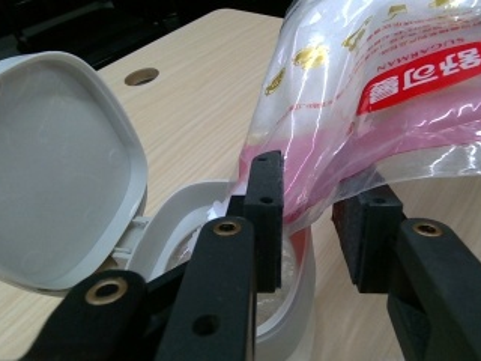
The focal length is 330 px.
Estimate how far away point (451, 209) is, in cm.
26.1
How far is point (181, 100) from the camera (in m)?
0.409
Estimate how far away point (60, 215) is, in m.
0.123
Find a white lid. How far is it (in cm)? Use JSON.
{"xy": [57, 167], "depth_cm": 12.2}
